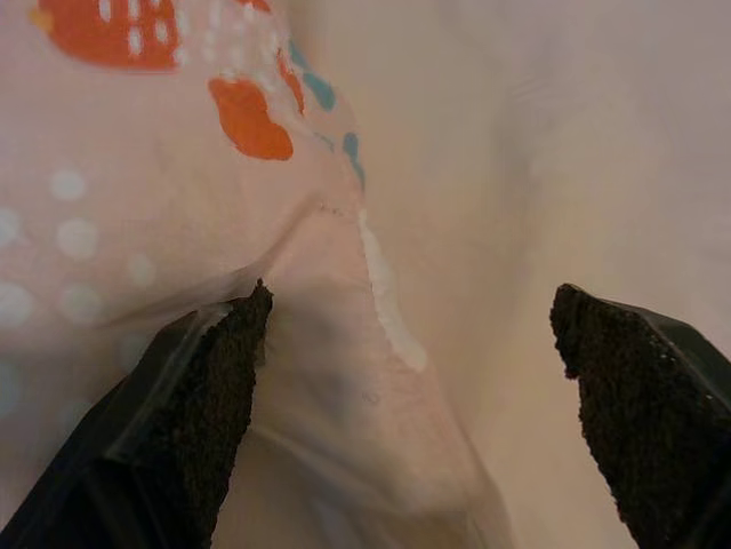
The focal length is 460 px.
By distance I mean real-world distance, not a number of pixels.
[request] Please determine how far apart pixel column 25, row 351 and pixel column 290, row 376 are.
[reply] 5.4 cm
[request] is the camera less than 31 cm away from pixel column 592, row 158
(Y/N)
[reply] Y
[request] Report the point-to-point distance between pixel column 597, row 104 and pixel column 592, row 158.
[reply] 4.1 cm
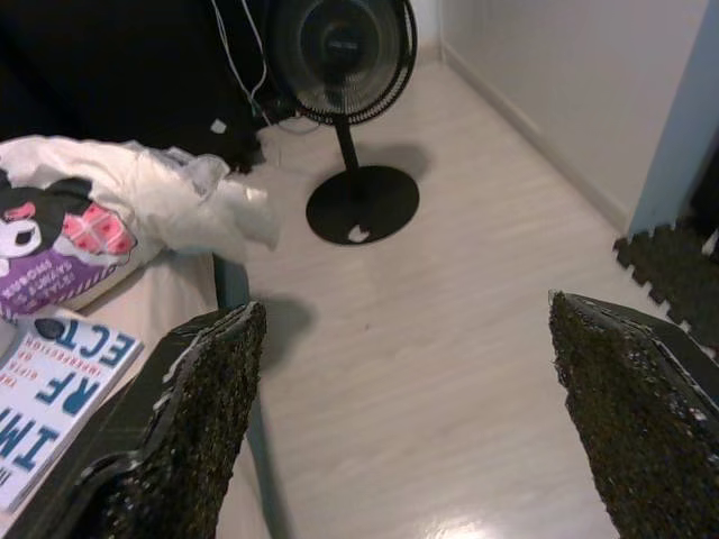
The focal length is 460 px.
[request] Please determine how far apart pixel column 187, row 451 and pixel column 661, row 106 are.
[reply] 101.5 cm
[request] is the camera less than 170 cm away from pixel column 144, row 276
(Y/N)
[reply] Y
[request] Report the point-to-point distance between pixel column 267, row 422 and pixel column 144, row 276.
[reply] 42.5 cm
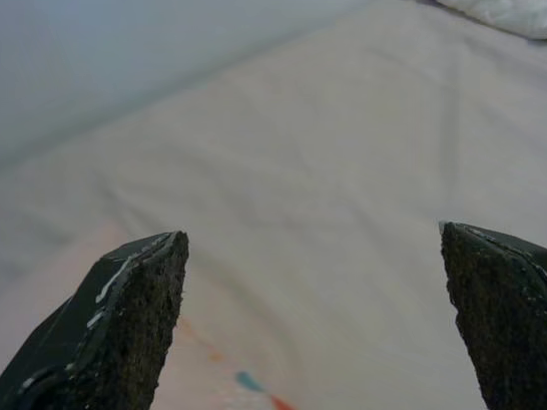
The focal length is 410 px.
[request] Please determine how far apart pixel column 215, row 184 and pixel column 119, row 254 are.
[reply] 54.1 cm
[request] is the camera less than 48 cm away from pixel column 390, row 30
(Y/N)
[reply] N
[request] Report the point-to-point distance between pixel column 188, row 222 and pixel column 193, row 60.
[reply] 42.8 cm
